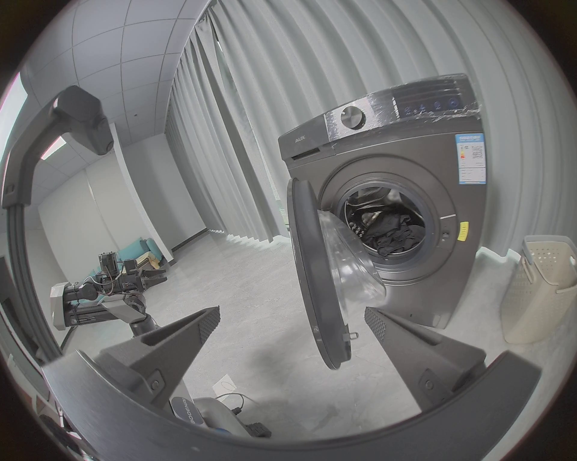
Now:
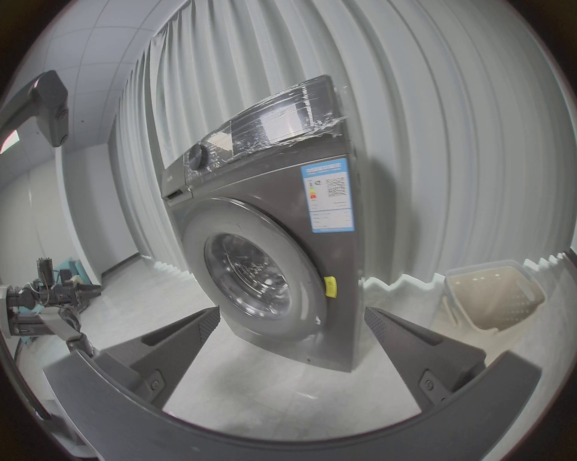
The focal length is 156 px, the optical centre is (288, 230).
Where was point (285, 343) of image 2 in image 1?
[392, 298]
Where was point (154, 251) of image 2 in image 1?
[226, 224]
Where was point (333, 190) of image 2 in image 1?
[475, 153]
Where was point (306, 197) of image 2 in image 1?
[457, 156]
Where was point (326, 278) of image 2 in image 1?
[462, 223]
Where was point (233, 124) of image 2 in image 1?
[395, 92]
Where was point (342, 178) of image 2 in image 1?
[481, 146]
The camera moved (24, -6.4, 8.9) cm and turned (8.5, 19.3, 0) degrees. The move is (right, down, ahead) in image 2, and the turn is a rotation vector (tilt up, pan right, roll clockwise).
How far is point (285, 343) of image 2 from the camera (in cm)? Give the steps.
In image 1: (392, 298)
Lens distortion: too large to triangulate
Estimated depth ≈ 50.0 cm
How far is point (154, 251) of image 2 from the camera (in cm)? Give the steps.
In image 1: (226, 224)
Lens distortion: too large to triangulate
Estimated depth ≈ 173.5 cm
